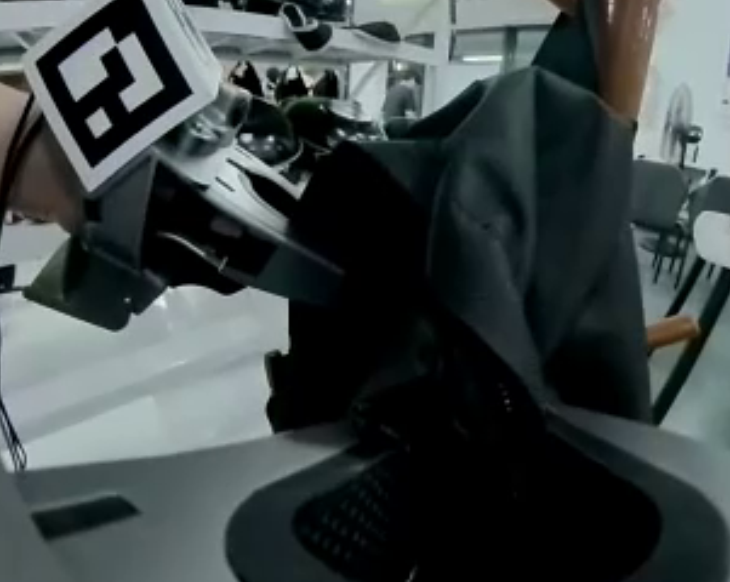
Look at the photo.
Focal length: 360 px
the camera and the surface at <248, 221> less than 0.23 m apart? yep
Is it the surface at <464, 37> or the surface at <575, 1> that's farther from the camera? the surface at <464, 37>
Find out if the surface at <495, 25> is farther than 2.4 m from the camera yep
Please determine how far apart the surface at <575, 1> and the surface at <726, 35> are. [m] 4.13 m
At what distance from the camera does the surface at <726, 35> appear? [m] 1.73 m
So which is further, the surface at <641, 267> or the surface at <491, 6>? the surface at <491, 6>
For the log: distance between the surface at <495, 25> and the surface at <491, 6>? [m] 0.29 m
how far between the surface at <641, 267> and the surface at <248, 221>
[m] 2.80 m
